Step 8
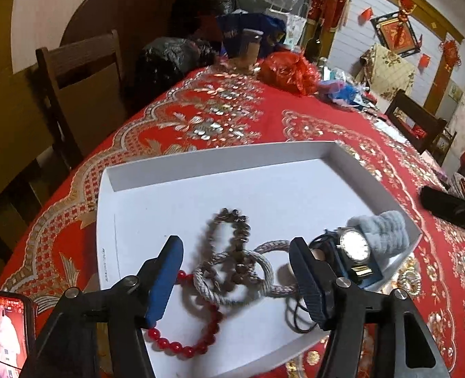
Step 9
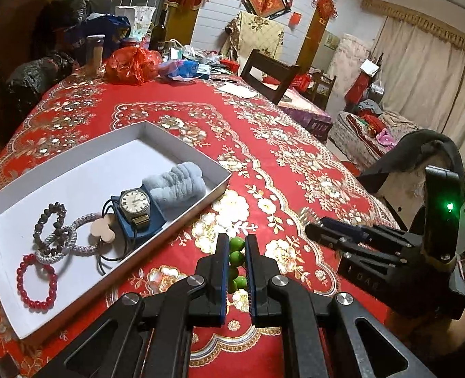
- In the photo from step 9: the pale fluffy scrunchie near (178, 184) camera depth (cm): 26
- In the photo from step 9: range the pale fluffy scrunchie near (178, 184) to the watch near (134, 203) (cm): 6
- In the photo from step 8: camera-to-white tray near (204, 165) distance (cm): 25
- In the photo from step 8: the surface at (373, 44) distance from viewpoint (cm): 181
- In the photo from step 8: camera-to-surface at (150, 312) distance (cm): 6
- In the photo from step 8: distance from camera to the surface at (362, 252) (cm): 16
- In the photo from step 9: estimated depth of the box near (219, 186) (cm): 28
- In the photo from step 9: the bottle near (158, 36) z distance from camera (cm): 75
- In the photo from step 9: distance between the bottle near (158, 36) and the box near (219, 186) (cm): 92
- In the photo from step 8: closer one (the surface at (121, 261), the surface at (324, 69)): surface at (121, 261)
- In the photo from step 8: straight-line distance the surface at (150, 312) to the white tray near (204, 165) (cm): 20
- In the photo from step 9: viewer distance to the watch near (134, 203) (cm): 22
